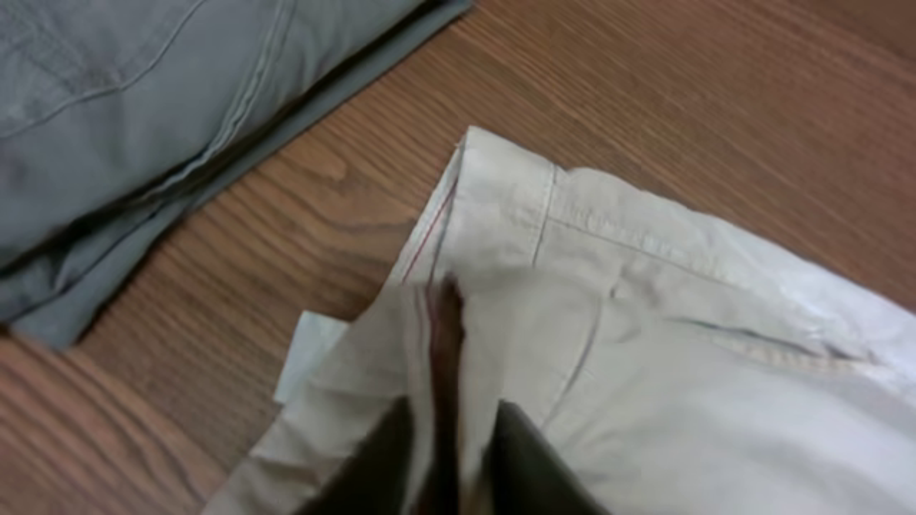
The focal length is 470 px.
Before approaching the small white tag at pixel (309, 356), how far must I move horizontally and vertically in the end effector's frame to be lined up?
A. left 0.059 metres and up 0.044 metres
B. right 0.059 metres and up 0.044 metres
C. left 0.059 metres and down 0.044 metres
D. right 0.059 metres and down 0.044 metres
C
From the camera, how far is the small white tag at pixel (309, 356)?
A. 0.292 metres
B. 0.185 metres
B
